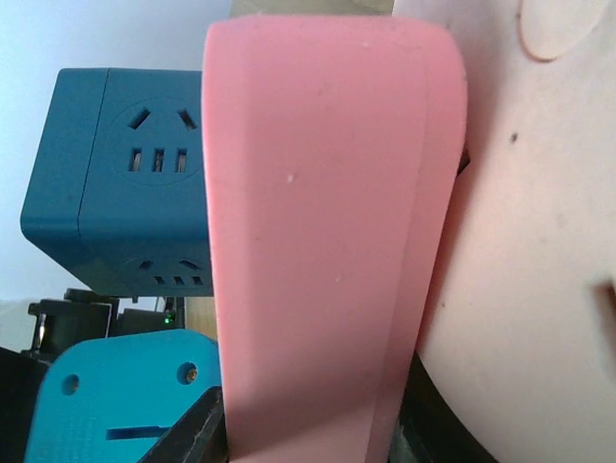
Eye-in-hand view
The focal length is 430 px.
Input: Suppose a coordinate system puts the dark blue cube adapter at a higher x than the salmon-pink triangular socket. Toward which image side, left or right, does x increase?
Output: left
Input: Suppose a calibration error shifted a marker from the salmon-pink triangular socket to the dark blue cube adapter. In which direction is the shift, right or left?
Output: left
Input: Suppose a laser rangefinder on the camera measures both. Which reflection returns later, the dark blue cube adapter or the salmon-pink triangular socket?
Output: the dark blue cube adapter
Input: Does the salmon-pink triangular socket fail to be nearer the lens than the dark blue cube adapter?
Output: no
